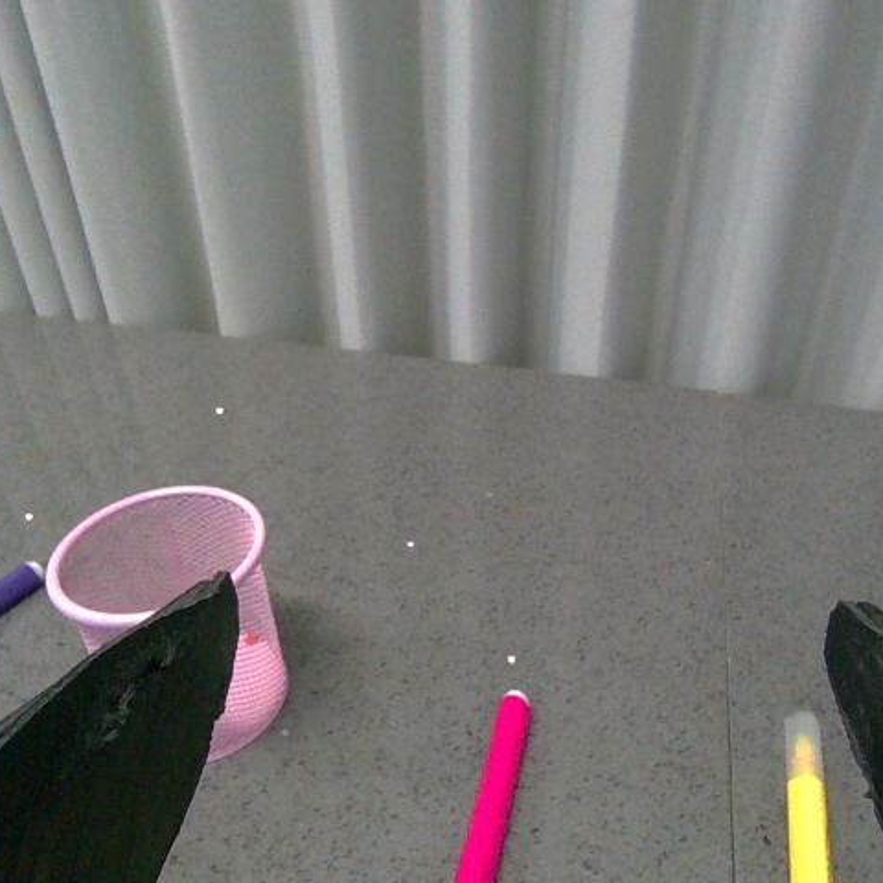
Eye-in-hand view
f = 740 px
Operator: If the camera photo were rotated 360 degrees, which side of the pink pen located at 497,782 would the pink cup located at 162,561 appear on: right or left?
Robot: Left.
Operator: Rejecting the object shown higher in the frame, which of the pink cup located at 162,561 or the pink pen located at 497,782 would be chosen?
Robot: The pink pen.
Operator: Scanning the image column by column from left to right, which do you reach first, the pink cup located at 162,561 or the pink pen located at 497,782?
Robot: The pink cup.
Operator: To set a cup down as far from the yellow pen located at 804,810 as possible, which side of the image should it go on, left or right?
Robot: Left.
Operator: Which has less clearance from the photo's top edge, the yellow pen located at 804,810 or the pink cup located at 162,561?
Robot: The pink cup.
